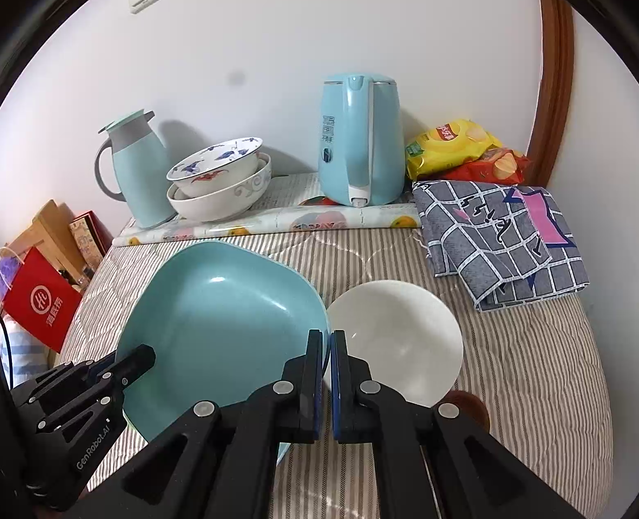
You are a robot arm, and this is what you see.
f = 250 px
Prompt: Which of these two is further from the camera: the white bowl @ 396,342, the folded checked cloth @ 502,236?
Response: The folded checked cloth is the farther one.

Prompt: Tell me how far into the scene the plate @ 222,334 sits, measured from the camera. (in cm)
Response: Roughly 15.5cm.

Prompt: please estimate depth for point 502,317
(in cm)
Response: 24.1cm, roughly.

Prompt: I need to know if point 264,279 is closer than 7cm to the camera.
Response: no

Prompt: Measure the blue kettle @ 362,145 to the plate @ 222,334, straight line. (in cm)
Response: They're about 24.0cm apart.

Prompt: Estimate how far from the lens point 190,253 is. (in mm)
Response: About 165mm.

